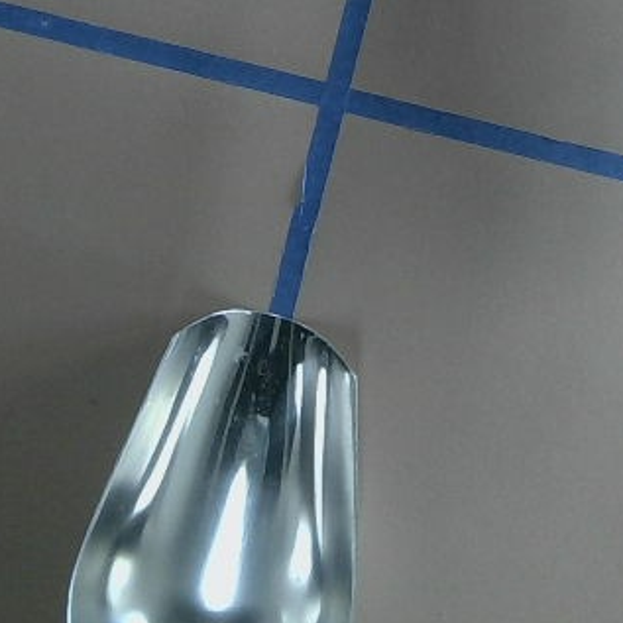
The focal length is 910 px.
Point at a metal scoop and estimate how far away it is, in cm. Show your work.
Pixel: (219, 549)
Edge pixels: (109, 484), (354, 484)
Size in pixels = 354 − 109 = 245 px
Real size ≈ 8.9 cm
Distance from the camera = focal length × real size / size in pixels = 910 × 8.9 / 245 = 33.1 cm
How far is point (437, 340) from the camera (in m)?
0.355
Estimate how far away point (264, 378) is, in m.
0.335
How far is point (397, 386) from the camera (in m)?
0.353
